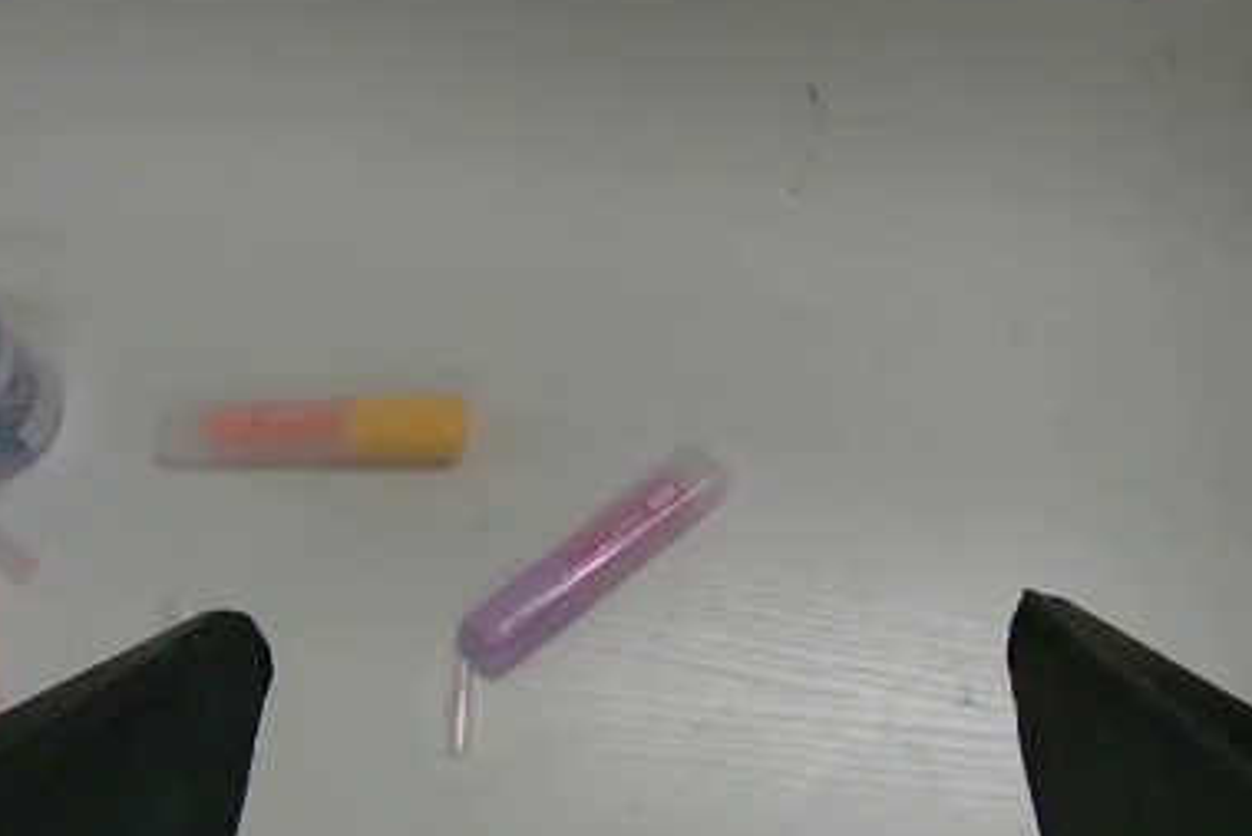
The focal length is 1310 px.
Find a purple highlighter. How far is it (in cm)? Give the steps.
Location: (530, 609)
Edges: (466, 659), (720, 464)
Apparent span = √((720 − 466)² + (659 − 464)²) = 320 px
True span ≈ 12.1 cm
Depth = focal length × true span ÷ apparent span = 1310 × 12.1 ÷ 320 = 49.5 cm
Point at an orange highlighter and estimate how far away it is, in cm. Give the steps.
Location: (302, 434)
Edges: (156, 432), (467, 432)
Apparent span = 467 − 156 = 311 px
True span ≈ 12.3 cm
Depth = focal length × true span ÷ apparent span = 1310 × 12.3 ÷ 311 = 51.8 cm
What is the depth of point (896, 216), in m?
0.57
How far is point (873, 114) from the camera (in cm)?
59.1
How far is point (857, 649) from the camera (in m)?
0.49
